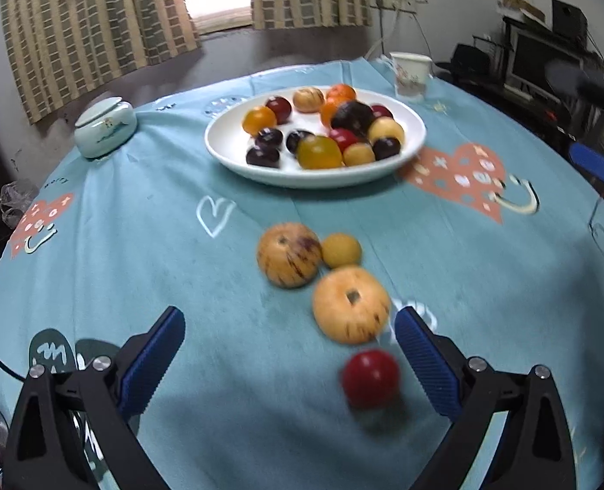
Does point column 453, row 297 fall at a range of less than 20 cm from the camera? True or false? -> true
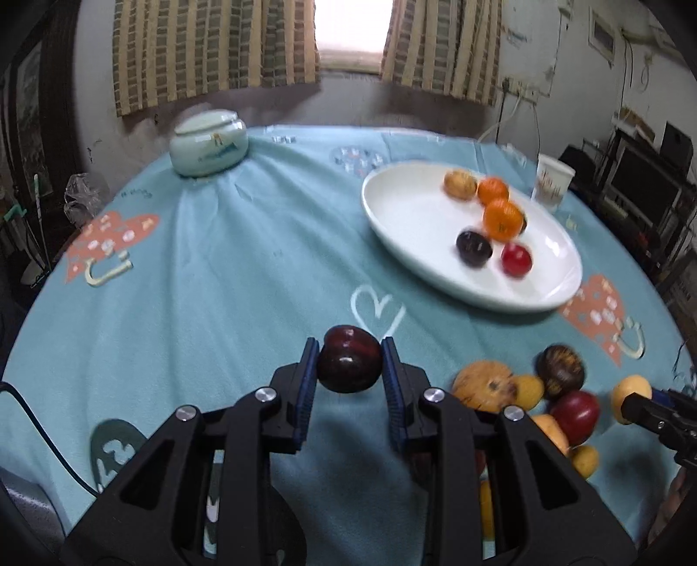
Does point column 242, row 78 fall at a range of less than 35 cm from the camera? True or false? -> false
